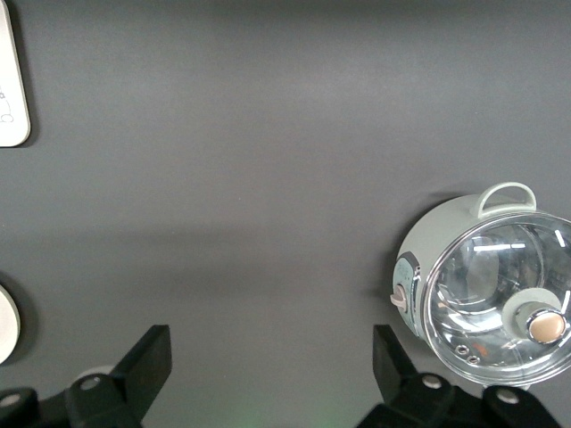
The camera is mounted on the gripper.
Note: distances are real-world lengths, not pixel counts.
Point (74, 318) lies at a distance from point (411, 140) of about 0.635 m.
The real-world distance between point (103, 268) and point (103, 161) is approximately 0.179 m.
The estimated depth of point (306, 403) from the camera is 0.627 m.
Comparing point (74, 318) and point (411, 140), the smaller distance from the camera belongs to point (411, 140).
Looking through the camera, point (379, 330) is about 0.138 m away.
